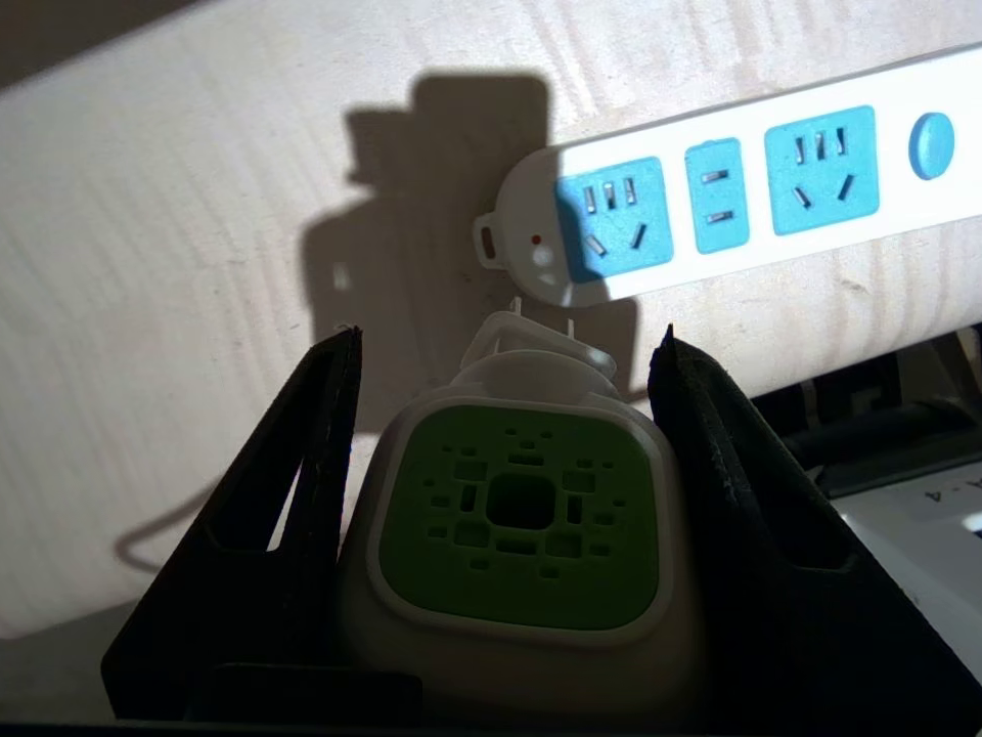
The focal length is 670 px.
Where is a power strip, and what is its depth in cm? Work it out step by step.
Location: (774, 174)
Opposite edges: (751, 101), (788, 258)
Apparent size = sqrt((788 - 751)^2 + (258 - 101)^2) = 161 px
Real size: about 5.2 cm
Depth = focal length * real size / apparent size = 670 * 5.2 / 161 = 21.6 cm
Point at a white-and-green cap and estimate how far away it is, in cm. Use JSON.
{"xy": [522, 512], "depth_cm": 8.7}
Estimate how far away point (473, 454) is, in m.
0.089
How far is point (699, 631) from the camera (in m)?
0.076
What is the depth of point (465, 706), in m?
0.070
